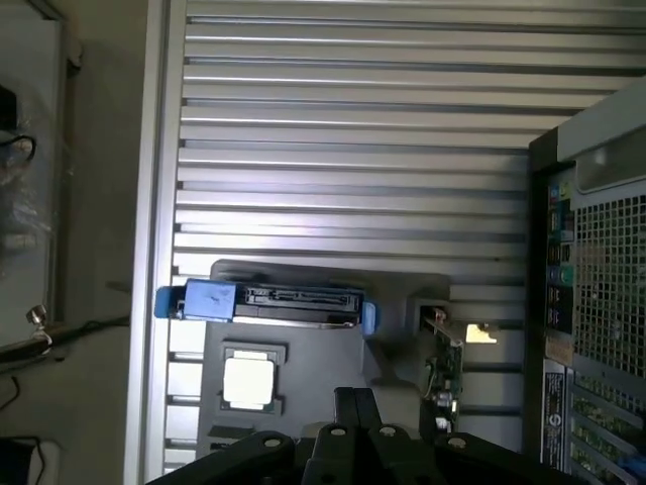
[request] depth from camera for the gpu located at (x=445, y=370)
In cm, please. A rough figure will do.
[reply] About 30cm.
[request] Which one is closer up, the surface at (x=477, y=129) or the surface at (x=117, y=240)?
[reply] The surface at (x=477, y=129).
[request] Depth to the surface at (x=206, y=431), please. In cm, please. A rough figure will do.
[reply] About 35cm.
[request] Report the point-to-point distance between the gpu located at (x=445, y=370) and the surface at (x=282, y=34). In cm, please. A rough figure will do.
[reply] About 33cm.
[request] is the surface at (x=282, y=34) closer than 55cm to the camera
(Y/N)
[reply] Y.
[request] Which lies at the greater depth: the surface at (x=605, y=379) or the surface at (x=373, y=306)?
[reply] The surface at (x=605, y=379).
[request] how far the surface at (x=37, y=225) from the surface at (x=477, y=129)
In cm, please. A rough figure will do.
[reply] About 120cm.
